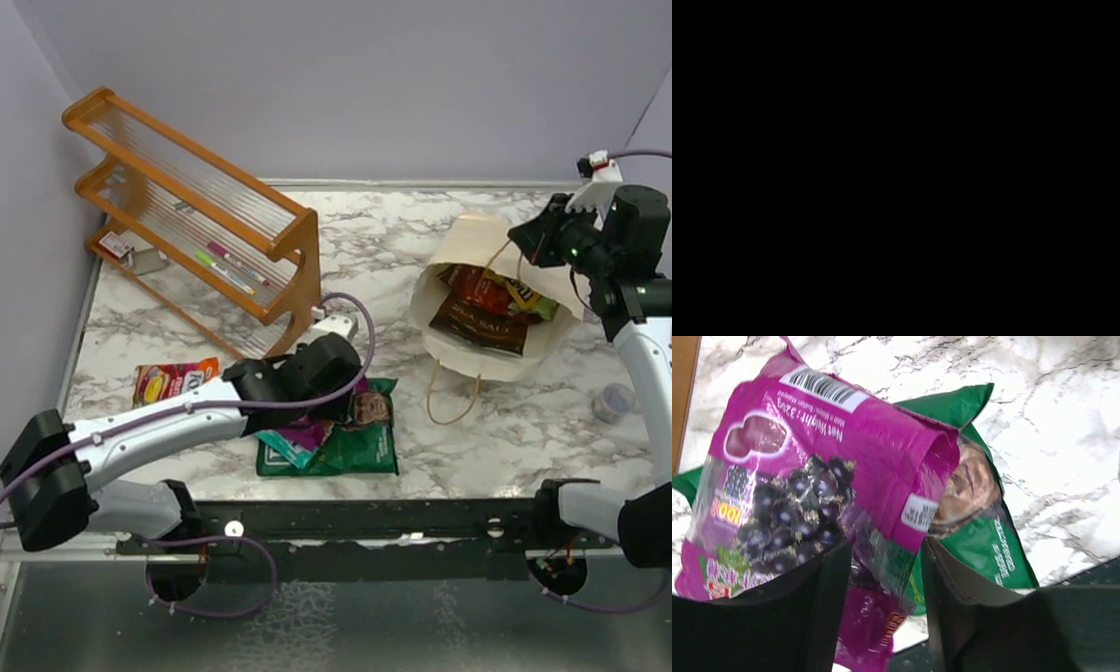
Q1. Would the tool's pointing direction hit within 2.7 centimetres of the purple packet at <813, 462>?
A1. no

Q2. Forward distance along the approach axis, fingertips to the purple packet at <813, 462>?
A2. 2.1 centimetres

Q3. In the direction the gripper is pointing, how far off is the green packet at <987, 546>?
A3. 3.1 centimetres

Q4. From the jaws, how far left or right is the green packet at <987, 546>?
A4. right by 7.7 centimetres

